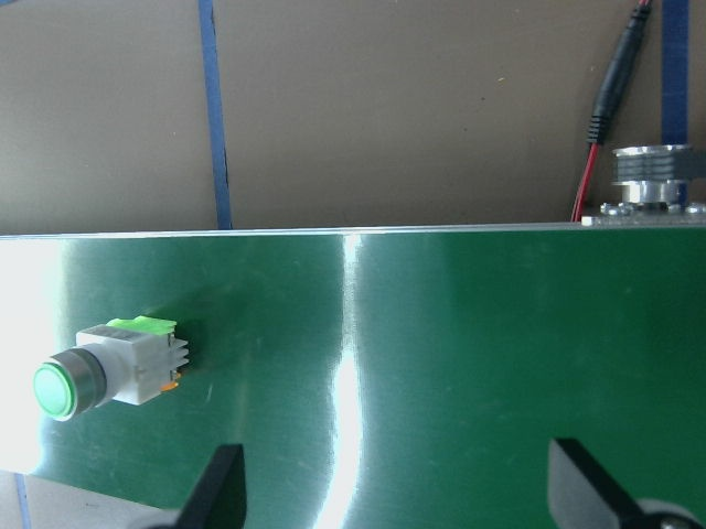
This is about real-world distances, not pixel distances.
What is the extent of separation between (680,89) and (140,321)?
27.7cm

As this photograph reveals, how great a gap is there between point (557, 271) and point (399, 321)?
65mm

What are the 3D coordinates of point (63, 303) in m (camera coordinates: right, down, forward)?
(-0.167, 0.023, 0.289)

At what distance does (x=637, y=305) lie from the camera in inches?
7.05

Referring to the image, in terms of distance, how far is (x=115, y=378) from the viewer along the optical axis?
23.6 cm

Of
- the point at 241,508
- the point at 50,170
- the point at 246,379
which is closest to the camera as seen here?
the point at 241,508

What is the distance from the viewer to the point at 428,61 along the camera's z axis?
258 millimetres

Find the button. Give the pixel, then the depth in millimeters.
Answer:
[111, 369], 236 millimeters

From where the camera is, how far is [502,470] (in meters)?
0.206

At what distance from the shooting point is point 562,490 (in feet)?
0.448

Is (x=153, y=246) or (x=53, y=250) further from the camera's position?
(x=53, y=250)

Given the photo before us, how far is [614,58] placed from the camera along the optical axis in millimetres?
226

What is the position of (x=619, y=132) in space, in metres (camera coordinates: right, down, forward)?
(0.119, -0.060, 0.232)

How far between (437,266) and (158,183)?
0.699 ft

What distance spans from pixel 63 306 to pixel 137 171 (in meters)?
0.101

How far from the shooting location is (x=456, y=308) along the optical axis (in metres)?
0.204

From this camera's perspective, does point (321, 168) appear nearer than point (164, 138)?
Yes

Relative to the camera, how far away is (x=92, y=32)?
0.335 metres
